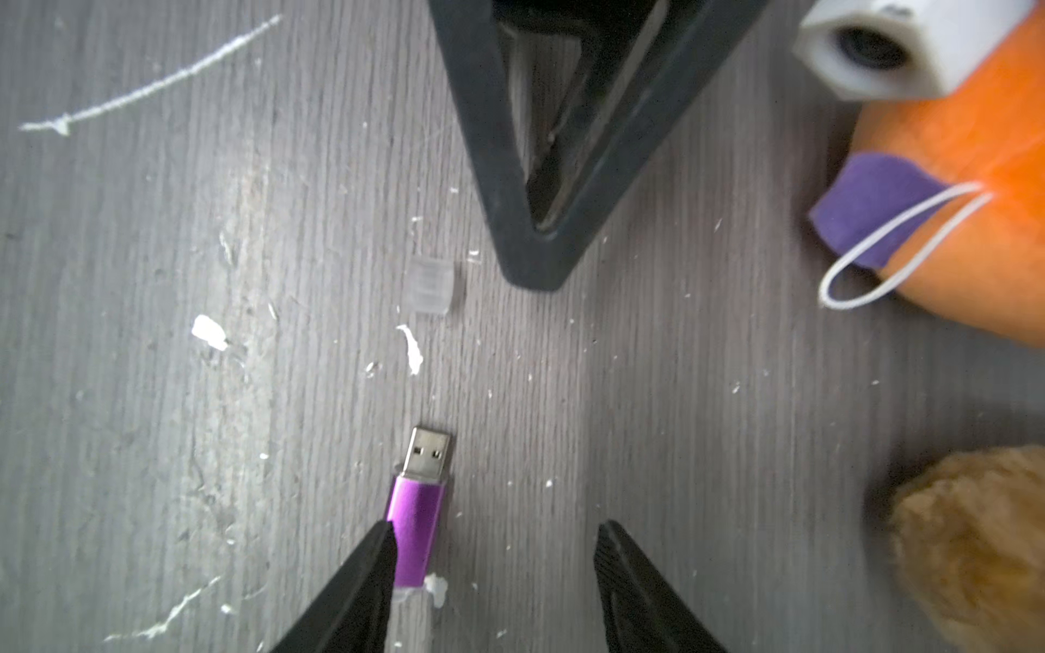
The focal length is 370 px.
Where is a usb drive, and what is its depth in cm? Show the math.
Pixel: (419, 486)
Opposite edges: (388, 503), (439, 513)
Span in pixels = sqrt((439 - 388)^2 + (513 - 503)^2) = 52 px
True span ≈ 1.6 cm
Distance from the camera = focal length * true span / span in pixels = 370 * 1.6 / 52 = 11.4 cm
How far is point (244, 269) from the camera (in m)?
0.11
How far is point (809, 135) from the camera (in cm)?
15.5
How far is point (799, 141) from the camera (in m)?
0.15
